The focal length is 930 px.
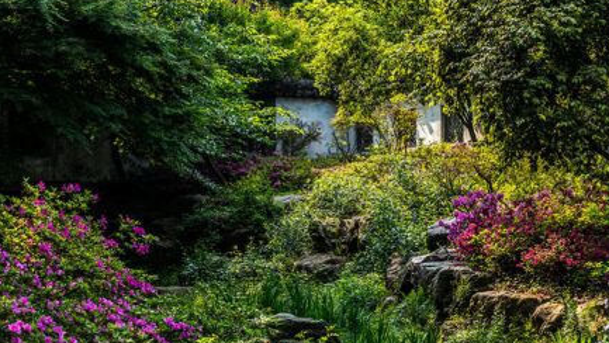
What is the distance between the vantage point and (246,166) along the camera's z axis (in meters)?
18.9

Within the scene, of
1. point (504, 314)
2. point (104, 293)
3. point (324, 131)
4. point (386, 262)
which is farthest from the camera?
point (324, 131)

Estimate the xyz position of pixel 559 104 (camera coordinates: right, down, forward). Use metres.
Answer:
(2.52, -0.66, 9.14)

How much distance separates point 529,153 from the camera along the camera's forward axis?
9759mm

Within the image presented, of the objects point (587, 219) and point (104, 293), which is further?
point (587, 219)

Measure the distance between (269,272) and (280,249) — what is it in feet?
5.29

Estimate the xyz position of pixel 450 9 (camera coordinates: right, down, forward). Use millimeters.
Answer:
(1603, -1779, 10113)

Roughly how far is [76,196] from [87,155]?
8.72 meters

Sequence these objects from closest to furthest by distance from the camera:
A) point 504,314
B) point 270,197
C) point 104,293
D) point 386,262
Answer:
1. point 104,293
2. point 504,314
3. point 386,262
4. point 270,197

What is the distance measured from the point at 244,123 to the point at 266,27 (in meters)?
9.09

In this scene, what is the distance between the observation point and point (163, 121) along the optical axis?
13272 mm

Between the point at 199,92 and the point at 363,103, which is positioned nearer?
the point at 199,92

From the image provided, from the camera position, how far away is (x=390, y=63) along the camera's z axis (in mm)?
11654

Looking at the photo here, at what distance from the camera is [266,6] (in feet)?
88.7

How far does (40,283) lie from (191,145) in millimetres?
8038

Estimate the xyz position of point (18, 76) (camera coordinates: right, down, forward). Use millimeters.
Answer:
(-3759, -1254, 12379)

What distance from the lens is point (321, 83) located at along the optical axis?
20071 millimetres

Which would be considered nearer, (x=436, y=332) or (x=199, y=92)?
(x=436, y=332)

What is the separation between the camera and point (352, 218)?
14442 millimetres

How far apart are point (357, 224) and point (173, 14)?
4.25 m

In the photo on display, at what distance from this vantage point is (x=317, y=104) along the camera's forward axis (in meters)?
24.1

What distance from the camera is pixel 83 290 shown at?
21.6 ft

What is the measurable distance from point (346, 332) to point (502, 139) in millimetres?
2549
